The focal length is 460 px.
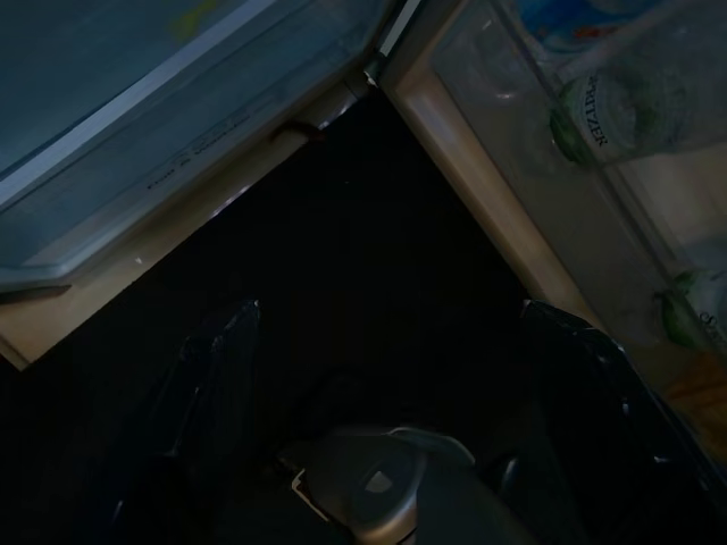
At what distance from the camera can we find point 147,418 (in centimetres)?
6.8

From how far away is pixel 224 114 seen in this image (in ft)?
1.472

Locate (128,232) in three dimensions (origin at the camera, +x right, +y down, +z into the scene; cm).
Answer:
(-28.7, -4.7, 55.5)

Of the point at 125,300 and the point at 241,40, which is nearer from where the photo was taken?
the point at 241,40

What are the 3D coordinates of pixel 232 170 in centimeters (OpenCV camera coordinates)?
(-17.9, -13.3, 61.3)

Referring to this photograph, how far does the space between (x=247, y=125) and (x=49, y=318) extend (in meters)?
0.359

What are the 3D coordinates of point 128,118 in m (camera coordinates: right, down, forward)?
(-0.171, -0.110, 0.330)

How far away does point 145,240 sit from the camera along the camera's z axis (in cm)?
59.4

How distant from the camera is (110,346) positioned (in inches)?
23.92

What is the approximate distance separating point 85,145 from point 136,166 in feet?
0.314

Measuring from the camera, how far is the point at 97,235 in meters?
0.519

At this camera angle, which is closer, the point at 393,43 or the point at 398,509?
the point at 398,509

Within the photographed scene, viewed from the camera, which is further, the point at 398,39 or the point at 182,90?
the point at 398,39

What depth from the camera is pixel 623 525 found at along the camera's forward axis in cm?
7.2

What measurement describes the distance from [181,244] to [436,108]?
374 millimetres

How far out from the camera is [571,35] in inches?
10.98

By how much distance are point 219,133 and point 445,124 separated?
0.265m

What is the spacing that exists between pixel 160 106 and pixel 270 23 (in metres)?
0.104

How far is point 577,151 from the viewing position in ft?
1.113

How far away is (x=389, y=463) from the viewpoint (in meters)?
0.354

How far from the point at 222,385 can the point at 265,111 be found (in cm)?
48.8
